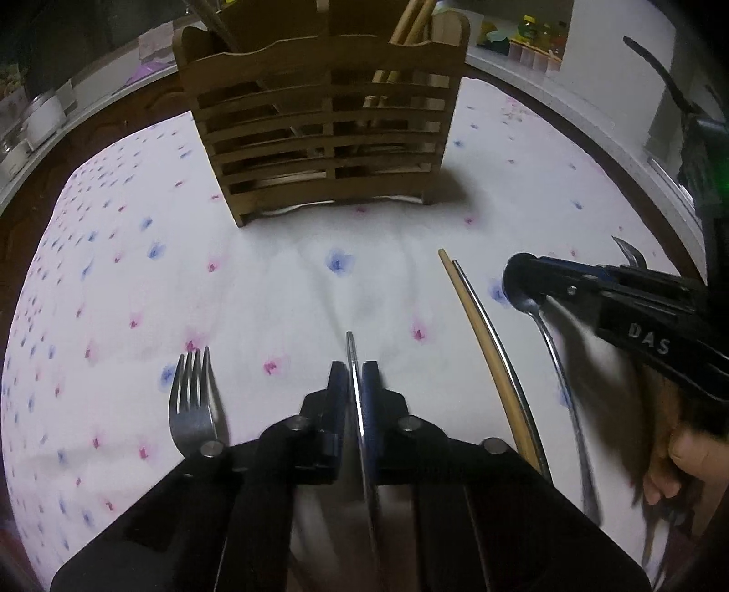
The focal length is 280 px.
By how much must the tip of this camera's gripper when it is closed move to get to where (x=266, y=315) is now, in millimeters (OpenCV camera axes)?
(-44, -26, 11)

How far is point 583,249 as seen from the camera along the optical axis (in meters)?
0.173

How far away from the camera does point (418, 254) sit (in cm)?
16.4

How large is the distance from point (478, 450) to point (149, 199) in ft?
0.967

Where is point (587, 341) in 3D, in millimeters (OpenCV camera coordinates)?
(154, 28, 133)

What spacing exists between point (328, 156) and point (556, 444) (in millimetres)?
207

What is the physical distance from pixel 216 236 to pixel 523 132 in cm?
39.4

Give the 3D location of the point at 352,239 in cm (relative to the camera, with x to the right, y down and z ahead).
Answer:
(0.1, -3.6, 16.9)

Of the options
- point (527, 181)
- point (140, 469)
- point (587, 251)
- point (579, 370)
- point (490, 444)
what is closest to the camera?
point (490, 444)

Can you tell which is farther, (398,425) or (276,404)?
(276,404)

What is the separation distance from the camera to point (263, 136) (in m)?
0.132

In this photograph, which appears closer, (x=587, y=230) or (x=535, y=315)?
(x=535, y=315)

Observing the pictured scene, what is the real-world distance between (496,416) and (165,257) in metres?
0.222

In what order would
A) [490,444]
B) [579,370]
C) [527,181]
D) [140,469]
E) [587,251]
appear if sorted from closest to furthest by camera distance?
[490,444] < [140,469] < [579,370] < [587,251] < [527,181]

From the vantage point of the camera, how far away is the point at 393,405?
0.293ft

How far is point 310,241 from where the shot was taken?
0.552 feet

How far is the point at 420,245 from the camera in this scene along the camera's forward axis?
0.168m

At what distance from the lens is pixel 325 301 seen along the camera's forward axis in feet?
0.480

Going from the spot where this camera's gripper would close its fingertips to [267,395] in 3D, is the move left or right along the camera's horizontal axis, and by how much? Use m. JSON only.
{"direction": "left", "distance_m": 0.038}

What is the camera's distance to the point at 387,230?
17.4cm

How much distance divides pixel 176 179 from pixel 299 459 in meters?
0.265

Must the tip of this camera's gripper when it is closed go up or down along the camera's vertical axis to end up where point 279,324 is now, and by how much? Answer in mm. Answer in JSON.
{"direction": "up", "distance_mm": 22}

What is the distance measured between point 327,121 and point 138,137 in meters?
0.392

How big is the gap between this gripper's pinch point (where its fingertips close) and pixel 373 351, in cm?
1.5

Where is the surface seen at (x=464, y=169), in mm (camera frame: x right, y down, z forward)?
(102, -116, 218)

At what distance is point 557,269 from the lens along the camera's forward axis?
12.3 cm

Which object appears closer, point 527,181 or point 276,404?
point 276,404
